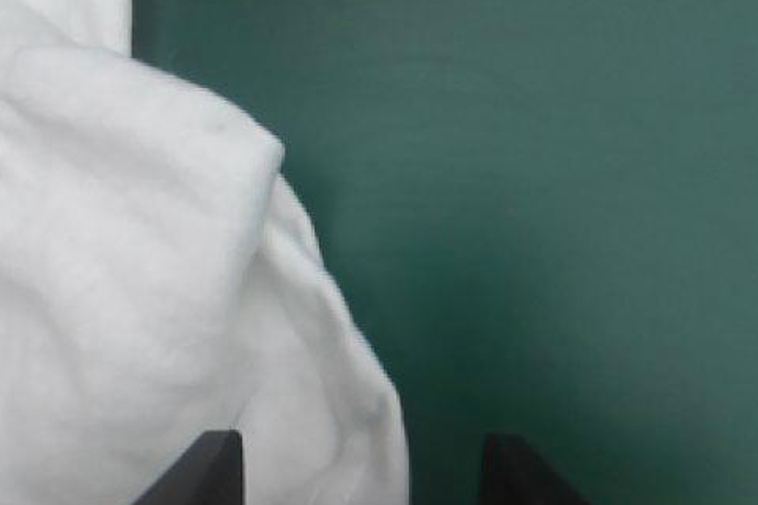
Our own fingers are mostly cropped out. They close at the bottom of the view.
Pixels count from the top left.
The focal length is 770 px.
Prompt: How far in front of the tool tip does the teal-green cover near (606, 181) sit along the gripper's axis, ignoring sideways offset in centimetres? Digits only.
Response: 3.9

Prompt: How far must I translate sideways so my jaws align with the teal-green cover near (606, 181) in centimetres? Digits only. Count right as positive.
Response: +4.6

